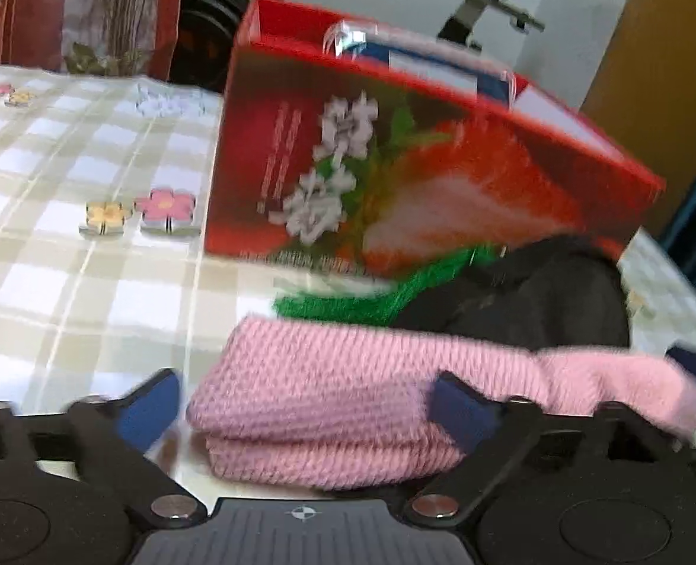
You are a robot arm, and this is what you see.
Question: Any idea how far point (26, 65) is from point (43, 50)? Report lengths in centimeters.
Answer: 3.9 cm

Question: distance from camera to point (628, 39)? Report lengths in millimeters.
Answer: 535 mm

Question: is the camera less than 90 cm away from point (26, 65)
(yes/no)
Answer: Yes

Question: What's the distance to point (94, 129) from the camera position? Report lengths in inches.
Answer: 11.6 in

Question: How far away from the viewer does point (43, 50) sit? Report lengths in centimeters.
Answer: 43.8 cm

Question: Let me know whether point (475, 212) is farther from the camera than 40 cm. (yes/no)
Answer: No

